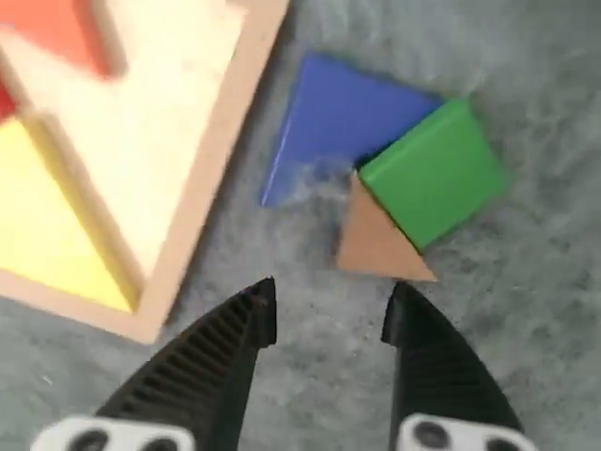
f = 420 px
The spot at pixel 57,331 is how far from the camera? About 15.0 cm.
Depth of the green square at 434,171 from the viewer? About 12.8 cm.
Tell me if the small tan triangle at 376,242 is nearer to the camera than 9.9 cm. No.
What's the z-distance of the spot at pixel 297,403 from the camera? About 16.3 cm.
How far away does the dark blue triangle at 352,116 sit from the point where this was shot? About 12.6 cm.
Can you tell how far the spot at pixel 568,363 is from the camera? About 16.2 cm.
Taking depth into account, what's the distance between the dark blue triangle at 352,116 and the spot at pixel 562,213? About 8.2 cm.
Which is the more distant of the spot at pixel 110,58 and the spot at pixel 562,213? The spot at pixel 562,213.
